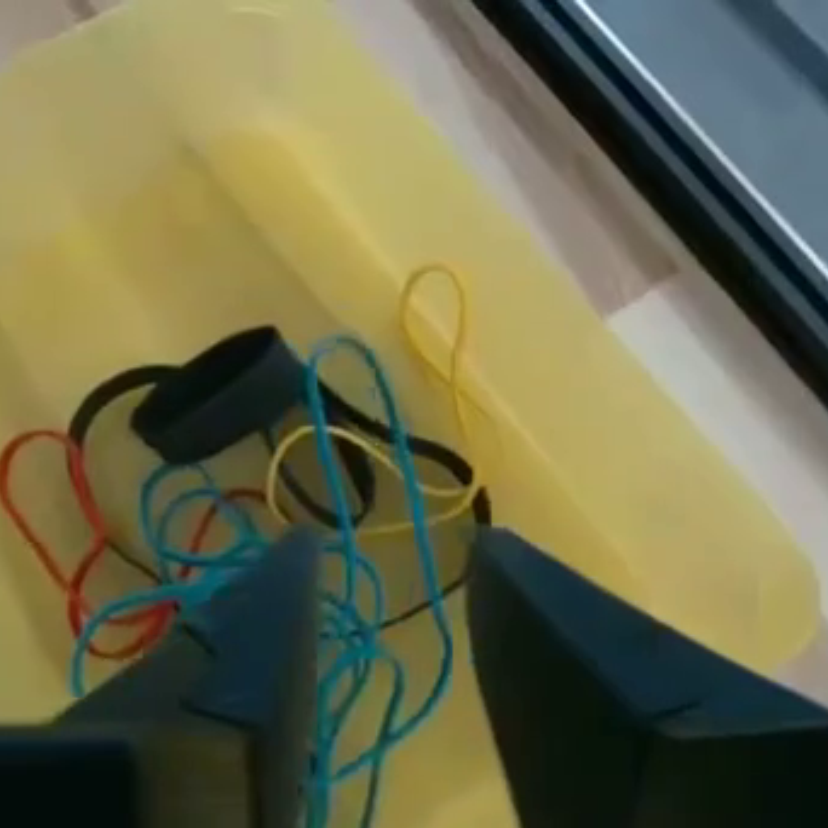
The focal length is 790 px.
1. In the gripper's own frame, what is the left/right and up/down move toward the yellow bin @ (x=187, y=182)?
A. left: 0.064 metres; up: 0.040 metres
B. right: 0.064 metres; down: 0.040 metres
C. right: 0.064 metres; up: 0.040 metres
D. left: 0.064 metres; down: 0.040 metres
A
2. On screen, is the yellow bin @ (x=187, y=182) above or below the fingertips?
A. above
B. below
A
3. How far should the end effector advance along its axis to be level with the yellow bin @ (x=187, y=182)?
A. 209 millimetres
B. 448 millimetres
A
